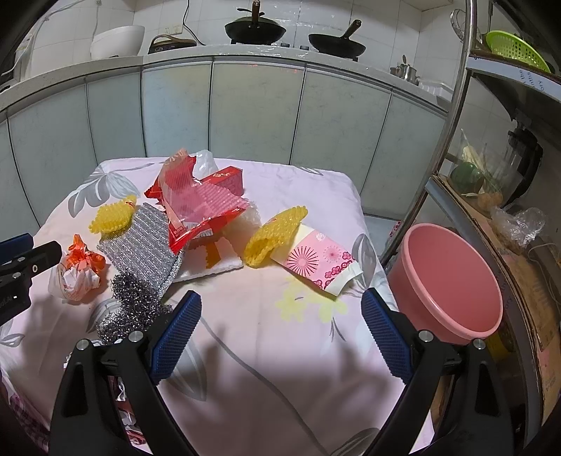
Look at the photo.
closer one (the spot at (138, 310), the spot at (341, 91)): the spot at (138, 310)
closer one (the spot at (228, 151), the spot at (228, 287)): the spot at (228, 287)
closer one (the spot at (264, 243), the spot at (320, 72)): the spot at (264, 243)
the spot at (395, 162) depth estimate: 953 millimetres
